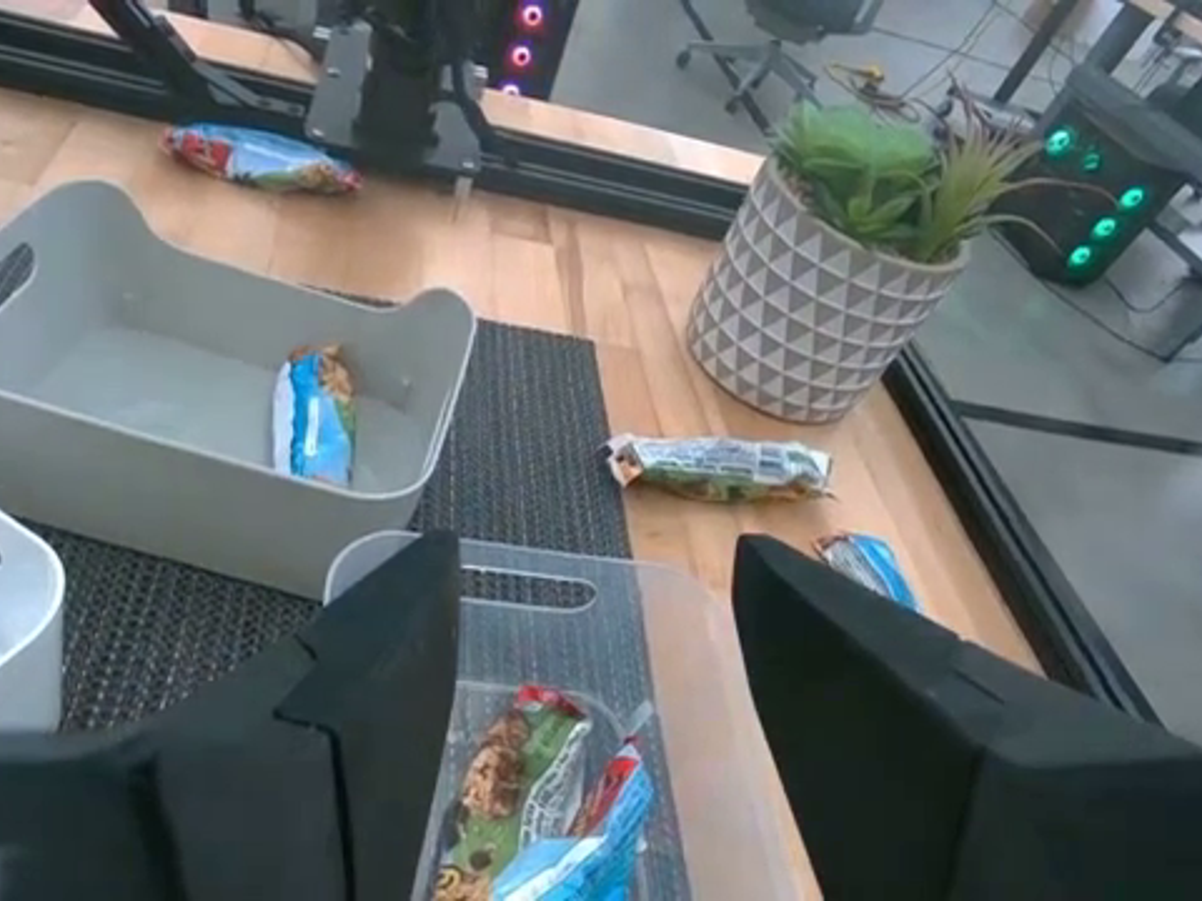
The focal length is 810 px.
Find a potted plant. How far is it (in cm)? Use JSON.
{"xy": [865, 211], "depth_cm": 44.1}
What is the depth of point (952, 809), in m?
0.060
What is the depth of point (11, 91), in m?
0.544
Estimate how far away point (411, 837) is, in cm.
8.2
